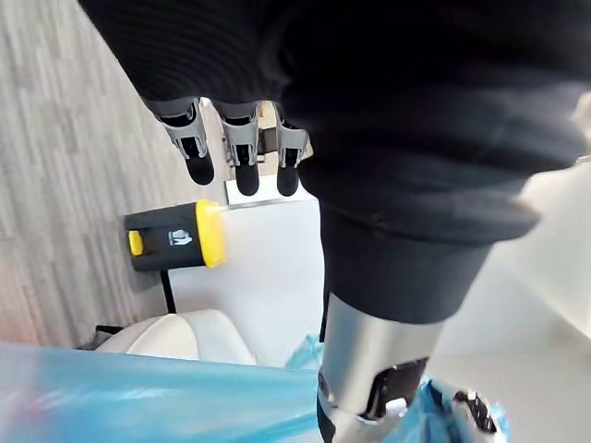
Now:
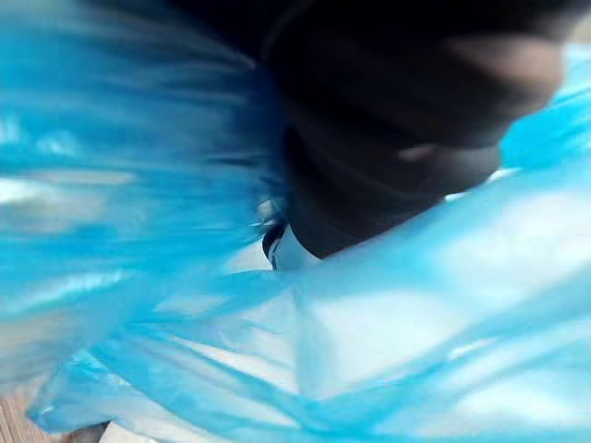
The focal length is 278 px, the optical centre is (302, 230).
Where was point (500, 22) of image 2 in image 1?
on the gripper
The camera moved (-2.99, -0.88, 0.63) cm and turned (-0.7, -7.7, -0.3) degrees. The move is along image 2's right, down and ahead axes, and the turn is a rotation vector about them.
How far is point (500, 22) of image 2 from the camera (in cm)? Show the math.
Same point in image 1: it moves with the camera, so can't triangulate
Estimated depth ~ 4.0 cm
